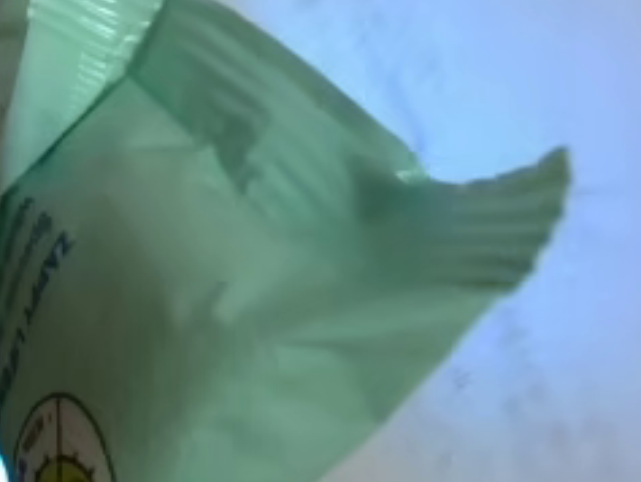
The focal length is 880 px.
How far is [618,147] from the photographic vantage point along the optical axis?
0.20 m

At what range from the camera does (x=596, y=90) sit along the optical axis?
19.6cm

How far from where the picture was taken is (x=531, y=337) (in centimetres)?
23.2

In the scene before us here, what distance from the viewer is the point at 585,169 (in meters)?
0.21

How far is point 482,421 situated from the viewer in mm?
247

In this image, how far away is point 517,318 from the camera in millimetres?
228

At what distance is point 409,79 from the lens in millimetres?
192
